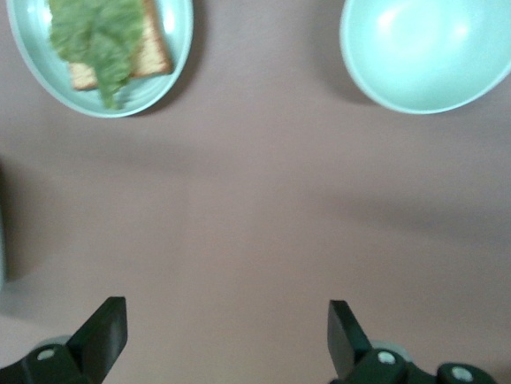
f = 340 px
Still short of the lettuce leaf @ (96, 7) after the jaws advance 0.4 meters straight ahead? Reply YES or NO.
NO

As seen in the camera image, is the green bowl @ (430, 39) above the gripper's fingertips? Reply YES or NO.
YES

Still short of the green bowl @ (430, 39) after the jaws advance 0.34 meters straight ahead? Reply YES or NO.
NO

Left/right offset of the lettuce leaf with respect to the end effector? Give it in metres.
0.137 meters left

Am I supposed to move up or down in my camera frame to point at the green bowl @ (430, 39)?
Up

